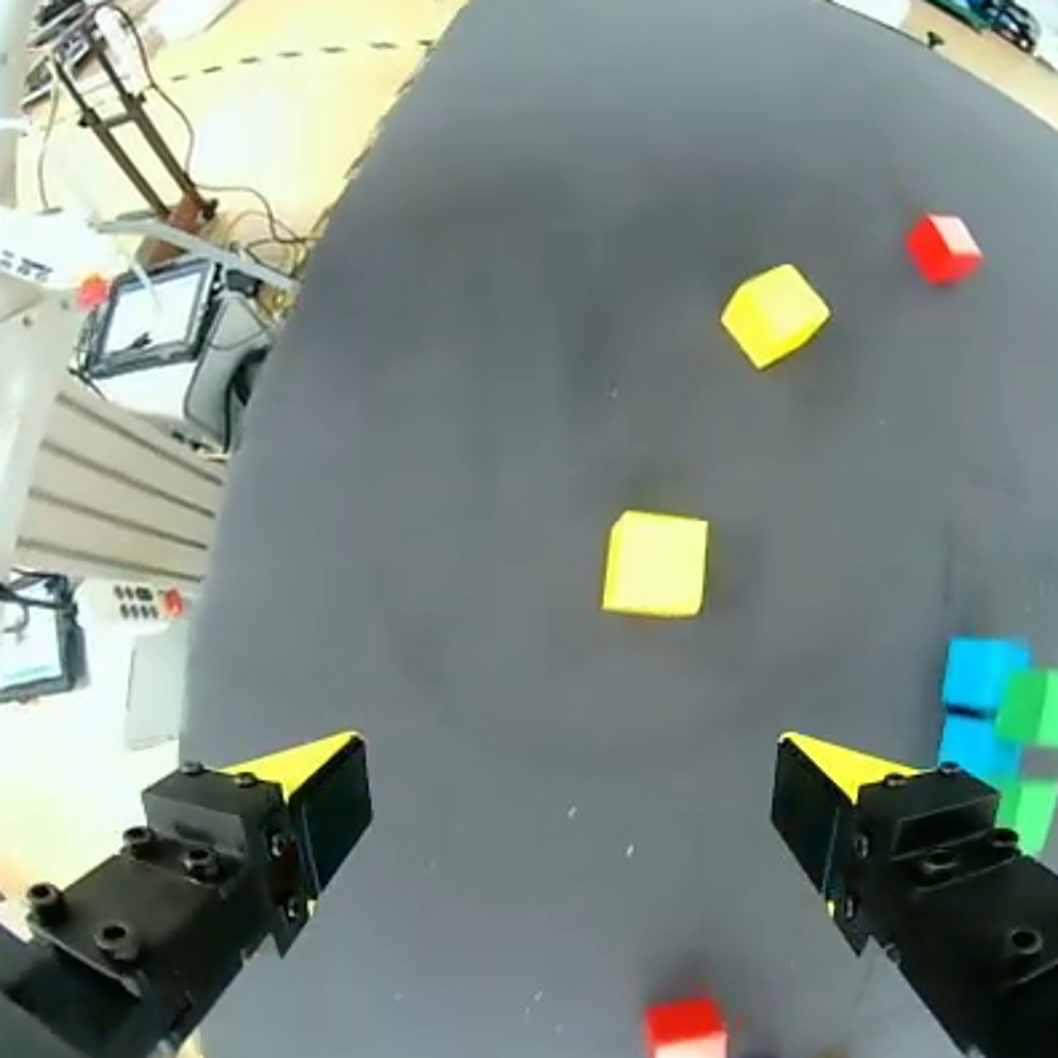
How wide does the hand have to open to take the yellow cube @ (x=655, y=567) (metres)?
0.033
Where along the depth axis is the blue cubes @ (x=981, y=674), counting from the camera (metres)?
0.200
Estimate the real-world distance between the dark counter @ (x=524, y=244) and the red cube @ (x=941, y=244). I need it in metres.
0.226
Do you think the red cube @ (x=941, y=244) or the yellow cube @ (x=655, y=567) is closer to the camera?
yellow cube
